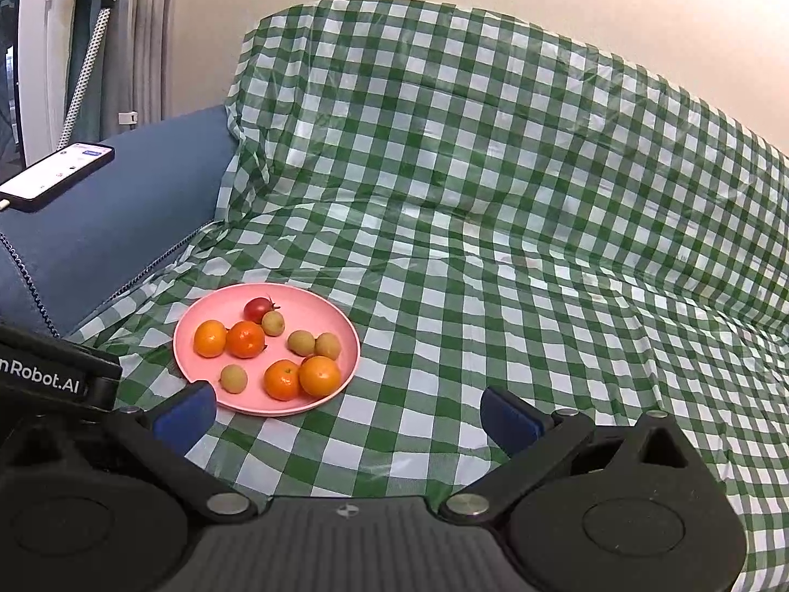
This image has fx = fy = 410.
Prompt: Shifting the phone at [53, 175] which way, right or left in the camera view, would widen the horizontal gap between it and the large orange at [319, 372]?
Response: Left.

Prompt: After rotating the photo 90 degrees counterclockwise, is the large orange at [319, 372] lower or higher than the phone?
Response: Higher.

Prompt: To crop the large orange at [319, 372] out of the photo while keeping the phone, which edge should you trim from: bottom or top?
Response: Bottom.

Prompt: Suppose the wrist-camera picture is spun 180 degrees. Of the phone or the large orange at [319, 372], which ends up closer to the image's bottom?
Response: The phone.

